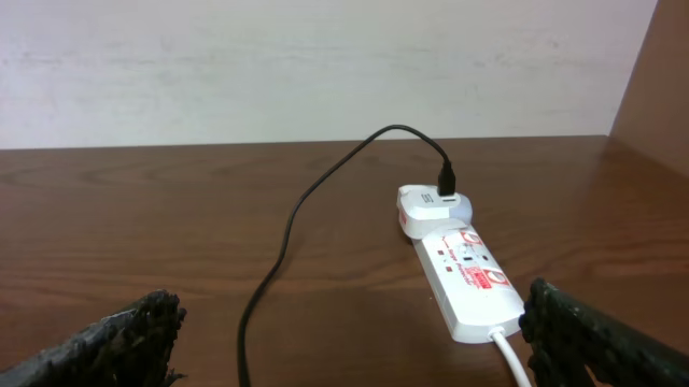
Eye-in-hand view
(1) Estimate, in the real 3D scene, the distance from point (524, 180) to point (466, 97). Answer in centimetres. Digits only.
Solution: 18.5
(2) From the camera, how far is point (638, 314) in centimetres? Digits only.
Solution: 29.9
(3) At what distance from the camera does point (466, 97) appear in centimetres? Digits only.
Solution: 60.3
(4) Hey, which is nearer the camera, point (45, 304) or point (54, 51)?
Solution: point (45, 304)
